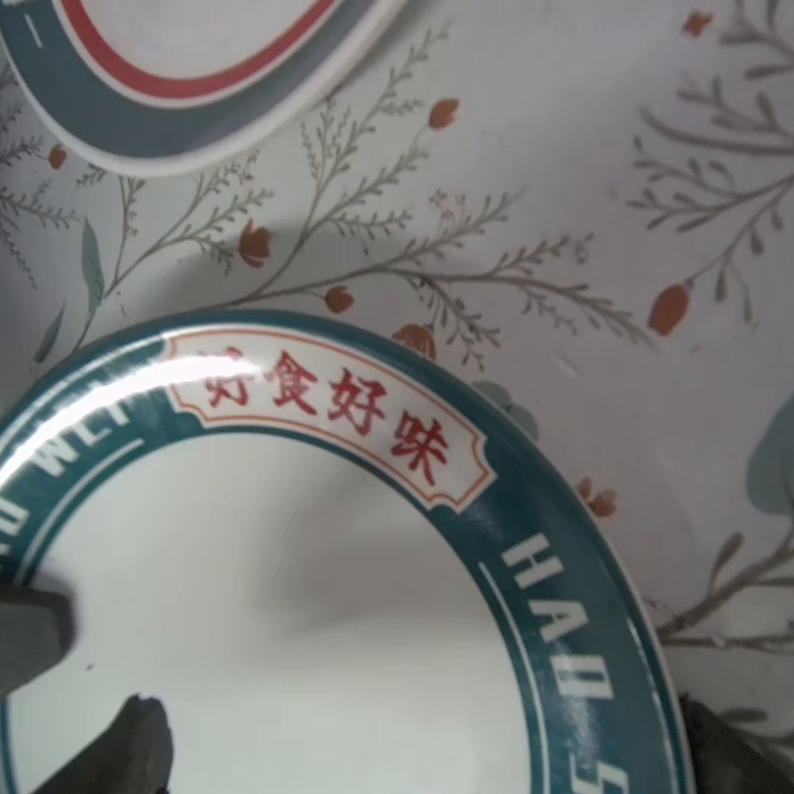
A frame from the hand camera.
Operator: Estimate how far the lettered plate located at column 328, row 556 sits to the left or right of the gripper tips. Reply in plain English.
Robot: Compared with the fingertips, the lettered plate located at column 328, row 556 sits off to the side by 0.8 inches to the left.
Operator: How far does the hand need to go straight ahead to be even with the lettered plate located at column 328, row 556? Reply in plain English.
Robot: In the pointing direction, the distance still to close between the jaws and the lettered plate located at column 328, row 556 is 1.2 inches.
